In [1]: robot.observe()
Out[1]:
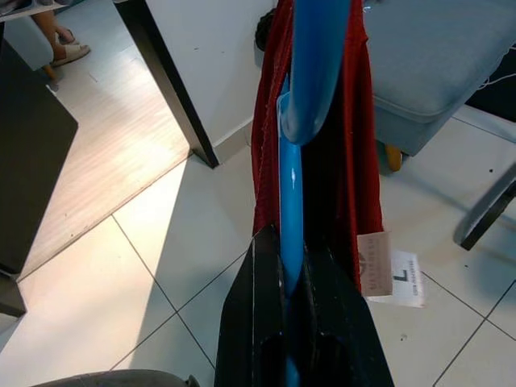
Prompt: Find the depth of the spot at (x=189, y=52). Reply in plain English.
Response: Roughly 36 inches from the viewpoint.

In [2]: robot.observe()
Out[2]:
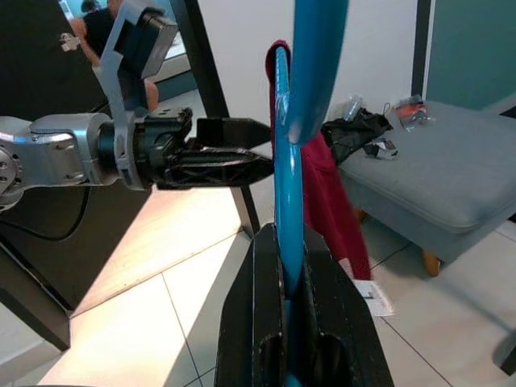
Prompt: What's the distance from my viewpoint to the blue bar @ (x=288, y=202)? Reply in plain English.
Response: Its depth is about 3 inches.

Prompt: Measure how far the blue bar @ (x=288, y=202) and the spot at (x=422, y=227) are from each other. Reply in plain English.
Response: About 37 inches.

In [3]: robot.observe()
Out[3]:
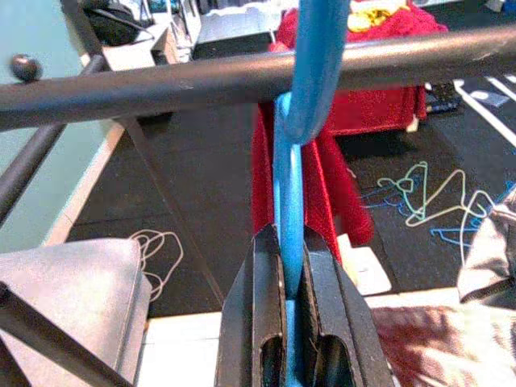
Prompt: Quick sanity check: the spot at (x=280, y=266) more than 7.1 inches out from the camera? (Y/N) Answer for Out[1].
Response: N

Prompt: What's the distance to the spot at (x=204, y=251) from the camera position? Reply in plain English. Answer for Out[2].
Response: Its depth is about 53 inches.

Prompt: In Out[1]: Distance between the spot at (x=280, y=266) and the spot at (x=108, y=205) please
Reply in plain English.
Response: 50 inches

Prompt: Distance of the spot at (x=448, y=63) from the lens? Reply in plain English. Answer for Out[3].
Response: I'd say 4 inches.

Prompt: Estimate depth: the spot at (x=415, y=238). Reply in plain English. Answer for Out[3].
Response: Somewhere near 45 inches.

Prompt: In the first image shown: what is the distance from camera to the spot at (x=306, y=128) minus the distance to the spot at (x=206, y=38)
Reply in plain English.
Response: I'd say -33 inches.

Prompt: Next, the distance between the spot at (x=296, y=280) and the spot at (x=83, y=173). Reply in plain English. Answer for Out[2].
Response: Straight line: 9 inches.

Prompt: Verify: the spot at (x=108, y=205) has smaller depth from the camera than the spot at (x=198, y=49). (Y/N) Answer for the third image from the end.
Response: N

